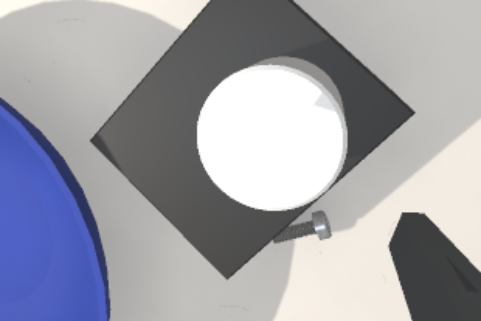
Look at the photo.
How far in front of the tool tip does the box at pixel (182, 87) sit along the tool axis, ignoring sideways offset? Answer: ~8.4 cm
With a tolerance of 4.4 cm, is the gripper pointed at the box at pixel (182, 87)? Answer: yes
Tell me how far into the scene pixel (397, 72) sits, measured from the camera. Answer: ~19.2 cm
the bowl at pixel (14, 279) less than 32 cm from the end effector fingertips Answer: yes
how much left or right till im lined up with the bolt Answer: right: 5.3 cm
